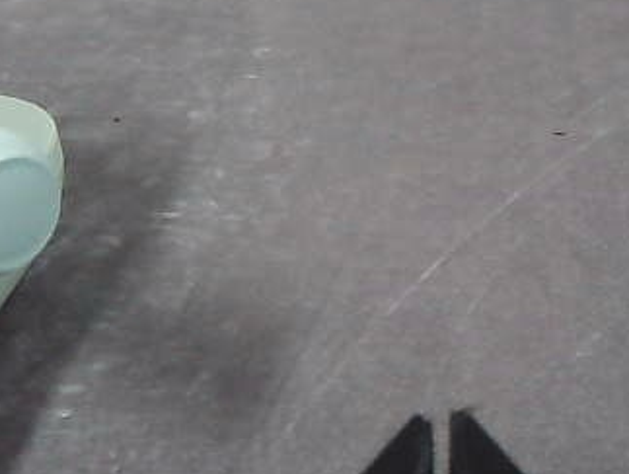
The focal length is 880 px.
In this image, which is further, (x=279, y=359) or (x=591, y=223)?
(x=591, y=223)

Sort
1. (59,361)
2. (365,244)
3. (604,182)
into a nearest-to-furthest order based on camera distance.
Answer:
(59,361) < (365,244) < (604,182)

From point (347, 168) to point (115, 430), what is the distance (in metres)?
0.176

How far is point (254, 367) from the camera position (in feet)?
1.004

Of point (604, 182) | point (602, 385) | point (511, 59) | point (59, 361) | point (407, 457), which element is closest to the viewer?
point (407, 457)

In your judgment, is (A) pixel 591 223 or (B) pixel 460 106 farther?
(B) pixel 460 106

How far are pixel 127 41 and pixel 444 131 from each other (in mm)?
214

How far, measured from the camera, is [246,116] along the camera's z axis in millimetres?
463

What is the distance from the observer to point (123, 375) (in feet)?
1.006

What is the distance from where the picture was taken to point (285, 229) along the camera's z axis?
0.375m

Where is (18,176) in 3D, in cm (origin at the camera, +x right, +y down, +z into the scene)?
(-5.9, -1.2, 18.9)

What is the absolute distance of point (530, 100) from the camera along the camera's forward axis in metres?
0.469

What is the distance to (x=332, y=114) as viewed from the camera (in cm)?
46.2

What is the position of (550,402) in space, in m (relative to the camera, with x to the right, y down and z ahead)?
(0.078, 0.055, 0.284)

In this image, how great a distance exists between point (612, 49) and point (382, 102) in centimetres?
16.2

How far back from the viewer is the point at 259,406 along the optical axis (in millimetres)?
291

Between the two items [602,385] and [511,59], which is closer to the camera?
[602,385]

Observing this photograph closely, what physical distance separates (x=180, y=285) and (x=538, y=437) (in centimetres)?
14.9

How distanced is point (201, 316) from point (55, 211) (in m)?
0.136

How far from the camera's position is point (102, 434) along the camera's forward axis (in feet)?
0.935

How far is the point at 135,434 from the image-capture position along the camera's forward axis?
28.4 centimetres

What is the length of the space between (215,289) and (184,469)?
87 mm

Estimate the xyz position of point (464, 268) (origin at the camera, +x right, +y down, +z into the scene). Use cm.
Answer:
(6.0, 1.3, 34.7)
